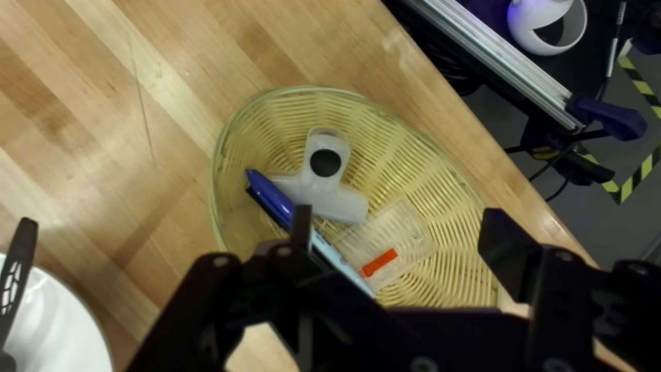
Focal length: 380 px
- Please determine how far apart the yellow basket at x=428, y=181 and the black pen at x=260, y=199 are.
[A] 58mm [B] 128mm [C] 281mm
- B
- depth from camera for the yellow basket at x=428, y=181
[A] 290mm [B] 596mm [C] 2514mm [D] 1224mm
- A
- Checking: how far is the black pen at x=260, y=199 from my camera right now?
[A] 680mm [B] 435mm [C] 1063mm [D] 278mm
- D
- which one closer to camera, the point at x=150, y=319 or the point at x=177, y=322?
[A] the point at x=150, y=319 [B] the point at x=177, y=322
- B
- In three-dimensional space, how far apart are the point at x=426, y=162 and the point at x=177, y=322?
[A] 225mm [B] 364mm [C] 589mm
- A
